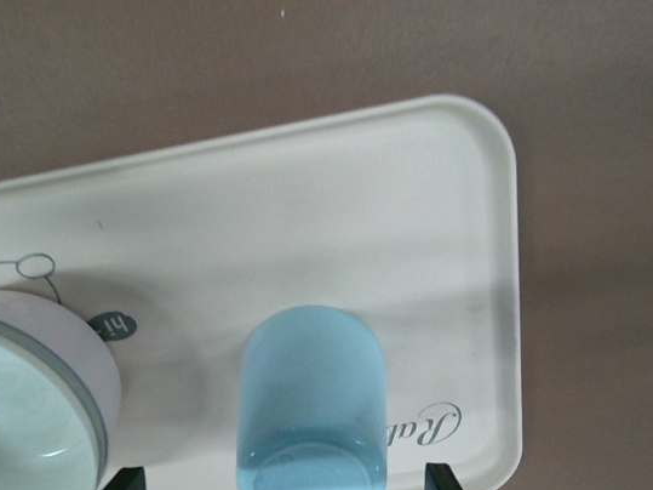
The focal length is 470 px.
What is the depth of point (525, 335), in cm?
24.3
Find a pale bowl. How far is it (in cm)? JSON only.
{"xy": [1, 426], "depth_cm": 23.8}
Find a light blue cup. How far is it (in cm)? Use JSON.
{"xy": [314, 419], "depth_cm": 16.6}
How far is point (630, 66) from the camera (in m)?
0.196
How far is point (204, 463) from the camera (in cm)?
26.8
